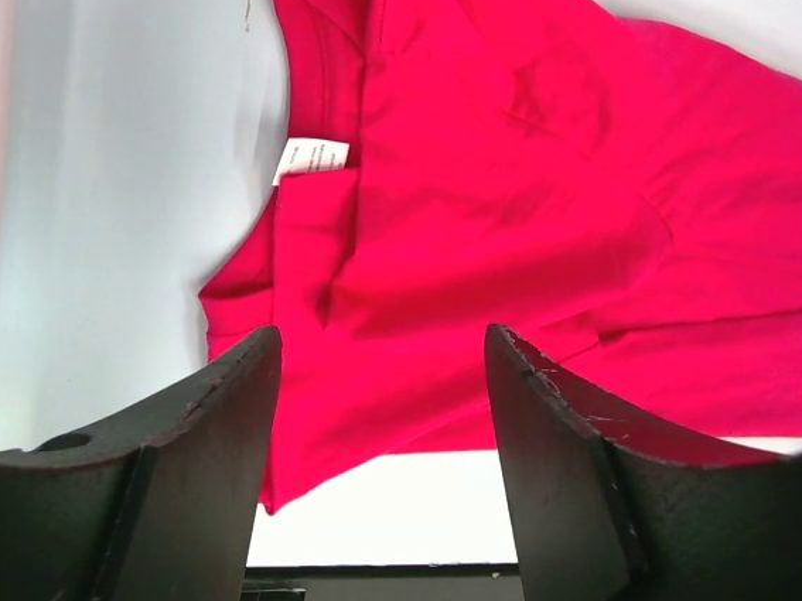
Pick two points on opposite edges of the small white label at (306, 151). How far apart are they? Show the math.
True size ≈ 1.7 cm
Edges: (302, 137), (312, 171)
Size in pixels = √((312 − 302)² + (171 − 137)²) = 35 px
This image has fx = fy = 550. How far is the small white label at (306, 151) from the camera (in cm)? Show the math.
Distance = focal length × true size ÷ size in pixels = 550 × 1.7 ÷ 35 = 26.7 cm
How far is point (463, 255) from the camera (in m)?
0.297
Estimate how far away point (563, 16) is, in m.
0.268
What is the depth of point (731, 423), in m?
0.389
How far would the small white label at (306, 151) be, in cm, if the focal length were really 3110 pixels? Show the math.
Distance = focal length × true size ÷ size in pixels = 3110 × 1.7 ÷ 35 = 151.1 cm
